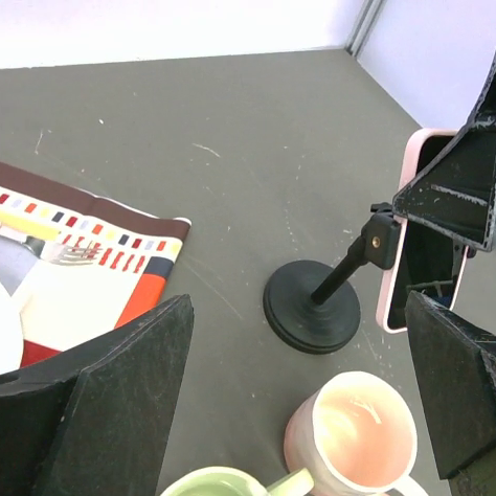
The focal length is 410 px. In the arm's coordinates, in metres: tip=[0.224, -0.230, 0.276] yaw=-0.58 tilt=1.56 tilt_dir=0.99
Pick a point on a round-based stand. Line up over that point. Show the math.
Round-based stand: pixel (314, 329)
Going straight down, the gripper lands at: (198, 461)
Gap right in the picture: about 0.099 m
Gap up in the picture: about 0.134 m
Picture right, in the arm's axes = (cos(yaw), sin(yaw)) = (cos(-0.58), sin(-0.58)) = (0.836, -0.548)
Picture up, in the arm's axes = (-sin(yaw), cos(yaw)) = (0.548, 0.836)
Move = gap right * picture right + gap up * picture up = 0.099 * (0.836, -0.548) + 0.134 * (0.548, 0.836) = (0.156, 0.058) m
New position = tip + move = (0.224, -0.230) + (0.156, 0.058) = (0.380, -0.172) m
Distance to move = sqrt(0.156^2 + 0.058^2) = 0.166 m
Already lined up (within 0.02 m)? 0.166 >= 0.02, so no
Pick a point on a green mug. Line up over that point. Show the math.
Green mug: pixel (209, 483)
Going straight down, the gripper lands at: (198, 461)
Gap right in the picture: about 0.002 m
Gap up in the picture: about -0.027 m
Picture right, in the arm's axes = (cos(yaw), sin(yaw)) = (cos(-0.58), sin(-0.58)) = (0.836, -0.548)
Picture up, in the arm's axes = (-sin(yaw), cos(yaw)) = (0.548, 0.836)
Move = gap right * picture right + gap up * picture up = 0.002 * (0.836, -0.548) + (-0.027) * (0.548, 0.836) = (-0.013, -0.024) m
New position = tip + move = (0.224, -0.230) + (-0.013, -0.024) = (0.211, -0.254) m
Distance to move = sqrt((-0.013)^2 + (-0.024)^2) = 0.027 m
Already lined up (within 0.02 m)? 0.027 >= 0.02, so no
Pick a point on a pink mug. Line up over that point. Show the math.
Pink mug: pixel (351, 433)
Going straight down, the gripper lands at: (198, 461)
Gap right in the picture: about 0.133 m
Gap up in the picture: about 0.032 m
Picture right, in the arm's axes = (cos(yaw), sin(yaw)) = (cos(-0.58), sin(-0.58)) = (0.836, -0.548)
Picture up, in the arm's axes = (-sin(yaw), cos(yaw)) = (0.548, 0.836)
Move = gap right * picture right + gap up * picture up = 0.133 * (0.836, -0.548) + 0.032 * (0.548, 0.836) = (0.129, -0.046) m
New position = tip + move = (0.224, -0.230) + (0.129, -0.046) = (0.353, -0.276) m
Distance to move = sqrt(0.129^2 + (-0.046)^2) = 0.137 m
Already lined up (within 0.02 m)? 0.137 >= 0.02, so no
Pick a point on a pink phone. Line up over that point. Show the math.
Pink phone: pixel (430, 261)
Going straight down, the gripper lands at: (198, 461)
Gap right in the picture: about 0.125 m
Gap up in the picture: about 0.106 m
Picture right, in the arm's axes = (cos(yaw), sin(yaw)) = (cos(-0.58), sin(-0.58)) = (0.836, -0.548)
Picture up, in the arm's axes = (-sin(yaw), cos(yaw)) = (0.548, 0.836)
Move = gap right * picture right + gap up * picture up = 0.125 * (0.836, -0.548) + 0.106 * (0.548, 0.836) = (0.163, 0.020) m
New position = tip + move = (0.224, -0.230) + (0.163, 0.020) = (0.387, -0.210) m
Distance to move = sqrt(0.163^2 + 0.020^2) = 0.164 m
Already lined up (within 0.02 m)? 0.164 >= 0.02, so no
